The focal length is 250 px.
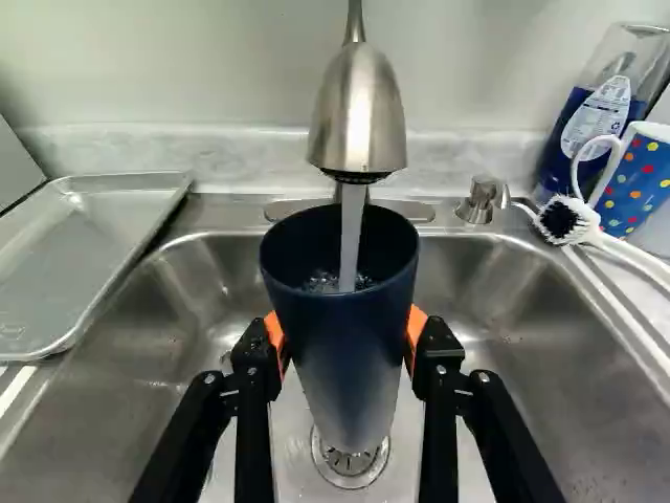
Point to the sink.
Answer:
(566, 355)

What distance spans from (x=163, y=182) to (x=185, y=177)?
38 mm

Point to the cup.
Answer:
(349, 347)

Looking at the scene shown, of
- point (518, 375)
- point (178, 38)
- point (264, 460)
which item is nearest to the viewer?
point (264, 460)

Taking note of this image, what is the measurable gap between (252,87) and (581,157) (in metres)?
0.479

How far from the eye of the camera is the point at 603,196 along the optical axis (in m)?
0.328

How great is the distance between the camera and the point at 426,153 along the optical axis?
41.0 cm

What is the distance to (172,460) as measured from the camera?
3.37 inches

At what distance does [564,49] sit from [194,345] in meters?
0.685

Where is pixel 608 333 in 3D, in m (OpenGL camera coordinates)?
(0.280, -0.077, -0.258)

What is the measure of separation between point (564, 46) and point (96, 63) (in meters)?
0.645

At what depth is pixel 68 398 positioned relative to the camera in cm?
21.3

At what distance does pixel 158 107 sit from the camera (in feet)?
1.213

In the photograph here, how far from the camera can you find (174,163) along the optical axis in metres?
0.406

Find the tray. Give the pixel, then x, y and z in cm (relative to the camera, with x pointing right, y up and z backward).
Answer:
[90, 258], at (-30.6, 0.4, -29.4)

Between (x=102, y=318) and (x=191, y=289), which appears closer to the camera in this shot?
(x=102, y=318)

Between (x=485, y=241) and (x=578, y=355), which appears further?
(x=485, y=241)

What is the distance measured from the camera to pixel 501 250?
36.6 centimetres

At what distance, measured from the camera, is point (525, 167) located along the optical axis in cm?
42.6

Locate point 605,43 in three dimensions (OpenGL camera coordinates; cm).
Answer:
(33.3, 27.8, -29.9)
